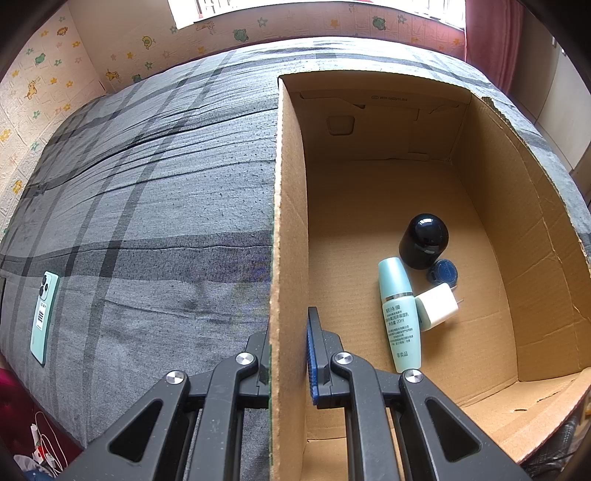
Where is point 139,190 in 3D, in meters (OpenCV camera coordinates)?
(-0.232, -0.100, 0.281)

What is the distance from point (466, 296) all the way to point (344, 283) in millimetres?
120

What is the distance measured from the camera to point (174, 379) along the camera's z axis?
0.06m

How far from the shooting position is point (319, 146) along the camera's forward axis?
233mm

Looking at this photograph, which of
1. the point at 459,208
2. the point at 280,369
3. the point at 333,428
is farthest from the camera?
the point at 459,208

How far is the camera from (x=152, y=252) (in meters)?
0.23

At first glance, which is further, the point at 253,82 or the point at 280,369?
the point at 253,82

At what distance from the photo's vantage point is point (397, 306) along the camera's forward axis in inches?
5.80

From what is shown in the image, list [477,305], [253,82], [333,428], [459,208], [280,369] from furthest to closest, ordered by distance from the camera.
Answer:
[253,82] > [459,208] > [477,305] > [333,428] > [280,369]

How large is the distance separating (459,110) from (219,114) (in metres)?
0.39

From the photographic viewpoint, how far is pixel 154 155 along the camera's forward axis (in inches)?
12.68

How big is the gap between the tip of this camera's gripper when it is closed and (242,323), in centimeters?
6.7

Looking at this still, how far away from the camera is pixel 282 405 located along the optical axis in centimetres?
6.1

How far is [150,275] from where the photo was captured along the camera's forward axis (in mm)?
212

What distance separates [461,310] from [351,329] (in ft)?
0.35

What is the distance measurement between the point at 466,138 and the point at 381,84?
12.5 centimetres

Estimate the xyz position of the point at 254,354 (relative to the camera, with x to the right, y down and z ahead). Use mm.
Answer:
(-15, 39, 83)

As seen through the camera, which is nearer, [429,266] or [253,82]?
[429,266]

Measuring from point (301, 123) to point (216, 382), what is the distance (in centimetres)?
23.2

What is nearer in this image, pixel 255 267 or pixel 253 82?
pixel 255 267

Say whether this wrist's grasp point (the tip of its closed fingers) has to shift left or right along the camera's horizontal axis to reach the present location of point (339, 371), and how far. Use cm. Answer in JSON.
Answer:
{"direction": "right", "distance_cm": 1.8}

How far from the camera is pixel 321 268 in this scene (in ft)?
0.64

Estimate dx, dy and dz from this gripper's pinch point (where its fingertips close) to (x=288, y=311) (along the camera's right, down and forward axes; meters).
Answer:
(-0.001, -0.015, -0.051)

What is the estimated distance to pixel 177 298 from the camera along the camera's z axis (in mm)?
196

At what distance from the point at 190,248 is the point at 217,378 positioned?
18.1 centimetres

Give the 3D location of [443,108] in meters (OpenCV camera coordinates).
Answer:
(0.168, -0.163, 0.170)

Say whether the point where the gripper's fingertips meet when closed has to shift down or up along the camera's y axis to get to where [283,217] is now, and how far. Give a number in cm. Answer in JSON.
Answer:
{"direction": "up", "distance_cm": 5.0}
